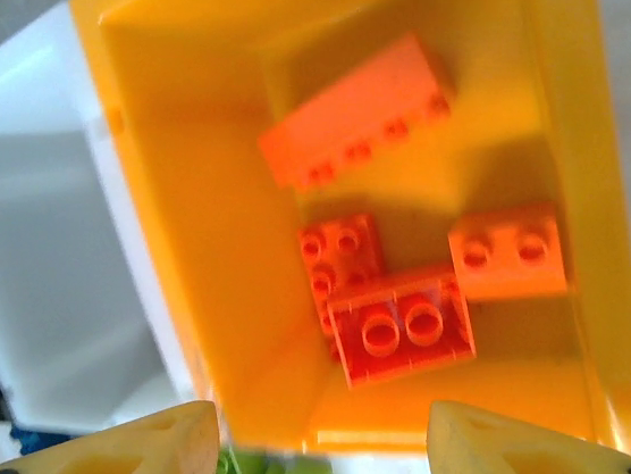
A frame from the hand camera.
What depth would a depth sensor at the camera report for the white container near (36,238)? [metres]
Around 0.21 meters.
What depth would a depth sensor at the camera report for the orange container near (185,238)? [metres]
Around 0.14 meters.
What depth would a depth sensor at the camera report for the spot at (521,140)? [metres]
Around 0.15 meters.
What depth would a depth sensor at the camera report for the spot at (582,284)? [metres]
Around 0.09 meters.
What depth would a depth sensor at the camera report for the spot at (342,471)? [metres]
Around 0.23 meters.
